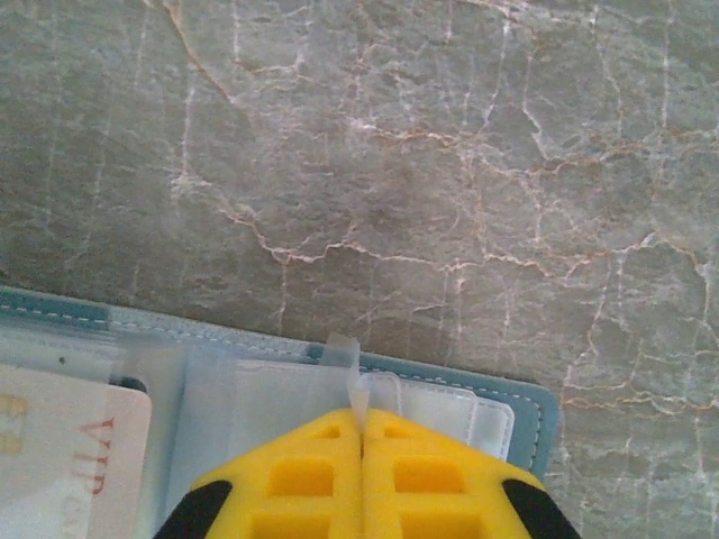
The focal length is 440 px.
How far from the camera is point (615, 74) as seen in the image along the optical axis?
9.4 centimetres

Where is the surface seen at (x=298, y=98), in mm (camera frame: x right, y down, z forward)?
(-14, -35, 92)

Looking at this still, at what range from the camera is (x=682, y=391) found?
0.104m

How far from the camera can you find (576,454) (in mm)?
105

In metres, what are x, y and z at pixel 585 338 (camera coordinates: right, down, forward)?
(0.051, 0.017, 0.101)

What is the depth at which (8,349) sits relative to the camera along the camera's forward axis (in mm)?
81

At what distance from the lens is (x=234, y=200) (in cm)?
9.3

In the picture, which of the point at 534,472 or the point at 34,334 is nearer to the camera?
the point at 34,334

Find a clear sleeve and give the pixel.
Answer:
(344, 365)

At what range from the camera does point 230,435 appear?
9.5cm

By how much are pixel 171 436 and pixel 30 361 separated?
0.100 feet

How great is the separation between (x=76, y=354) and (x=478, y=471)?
74mm

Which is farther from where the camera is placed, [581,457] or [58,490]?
[581,457]

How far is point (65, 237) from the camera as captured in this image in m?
0.093

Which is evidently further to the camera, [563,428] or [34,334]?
[563,428]

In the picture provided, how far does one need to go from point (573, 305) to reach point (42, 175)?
0.119 m

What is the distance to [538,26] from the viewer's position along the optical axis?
3.64 inches
